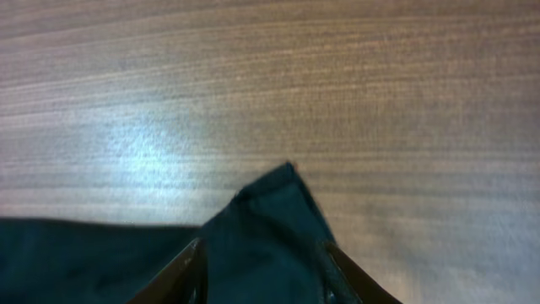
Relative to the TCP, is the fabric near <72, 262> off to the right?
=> No.
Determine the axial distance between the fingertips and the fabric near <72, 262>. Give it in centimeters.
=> 8.6 cm.
